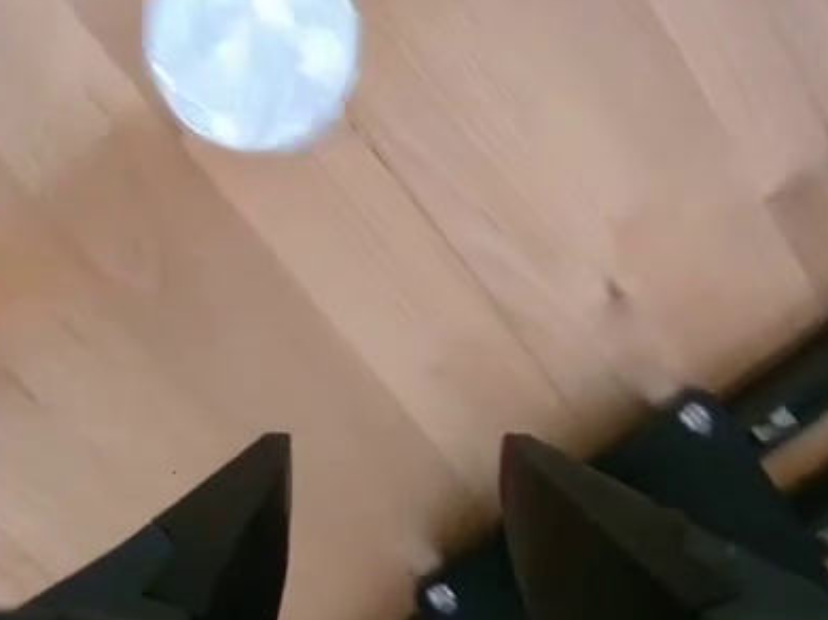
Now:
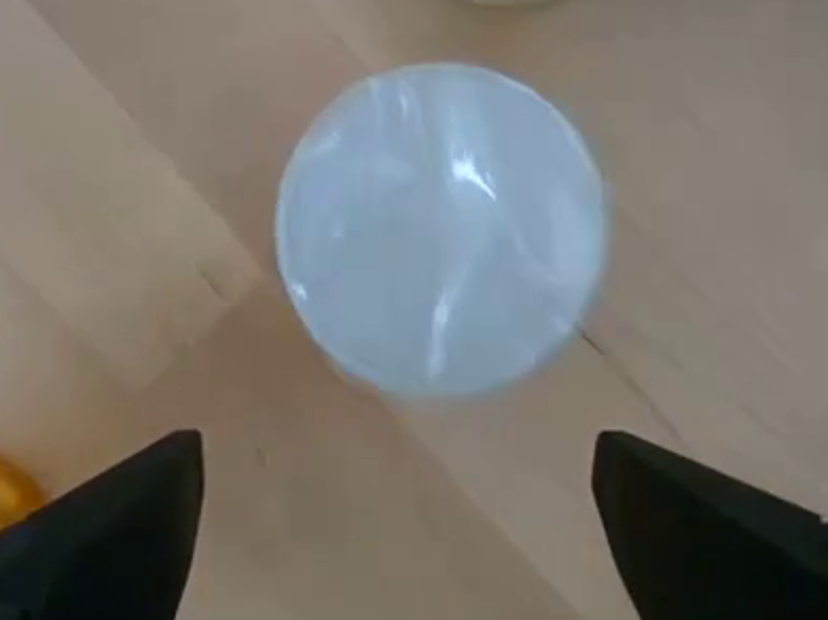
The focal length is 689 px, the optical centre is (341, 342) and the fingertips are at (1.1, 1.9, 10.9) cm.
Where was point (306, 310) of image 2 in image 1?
[169, 89]
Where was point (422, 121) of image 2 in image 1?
out of view
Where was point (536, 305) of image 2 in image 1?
[313, 92]
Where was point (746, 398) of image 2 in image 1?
[488, 210]
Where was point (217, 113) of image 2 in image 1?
out of view
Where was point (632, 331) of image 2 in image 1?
[410, 155]
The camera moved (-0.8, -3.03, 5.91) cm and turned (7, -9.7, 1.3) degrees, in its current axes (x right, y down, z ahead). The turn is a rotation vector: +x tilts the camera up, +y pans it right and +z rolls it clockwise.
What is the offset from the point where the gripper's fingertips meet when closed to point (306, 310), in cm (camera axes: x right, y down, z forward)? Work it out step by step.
Same point in image 1: (169, 89)
Lens distortion: small
With the camera's turn undone = (169, 89) rotated by (-7, 9.7, -1.3) degrees = (289, 189)
Disparity in y = 189 - 310 = -121 px
Pixels from centre = 189 - 342 = -153 px
Depth = (focal length × move down - pixels from centre × move ahead) / disparity = (689 × (-3.03) - (-153) × 5.91) / (-121) = (-2087.67 - (-904.23)) / (-121) = -1183.44 / (-121) = 9.8 cm
Right of the camera = (x - centre x) × depth / focal length = (306 - 341) × 9.8 / 689 = -0.5 cm
Down from the camera = (y - centre y) × depth / focal length = (310 - 342) × 9.8 / 689 = -0.5 cm
Offset = (right, down, depth) - fingertips = (-0.5, -0.5, 9.8) - (1.1, 1.9, 10.9) = (-1.6, -2.4, -1.1) cm
Is that point where the fingertips would close? no
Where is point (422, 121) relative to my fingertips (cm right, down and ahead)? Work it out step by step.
Same point in image 1: out of view, so can't triangulate
Depth ≈ 9.0 cm
Right of the camera = (x - centre x) × depth / focal length = (422 - 341) × 9.0 / 689 = 1.1 cm
Down from the camera = (y - centre y) × depth / focal length = (121 - 342) × 9.0 / 689 = -2.9 cm
Offset = (right, down, depth) - fingertips = (1.1, -2.9, 9.0) - (1.1, 1.9, 10.9) = (0.0, -4.8, -1.9) cm
Is that point where the fingertips would close? no
